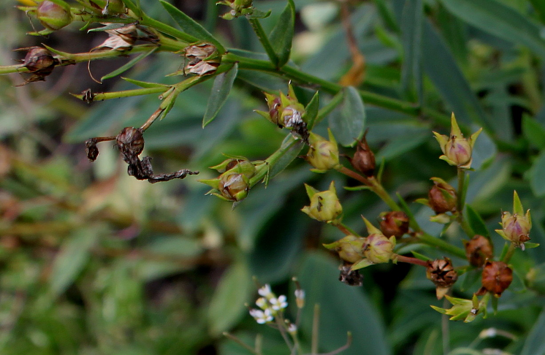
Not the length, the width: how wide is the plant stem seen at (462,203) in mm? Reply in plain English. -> Close to 2 mm.
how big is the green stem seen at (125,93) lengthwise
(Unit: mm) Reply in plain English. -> around 16 mm
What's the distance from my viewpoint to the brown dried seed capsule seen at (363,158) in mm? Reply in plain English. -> Its depth is about 162 mm.
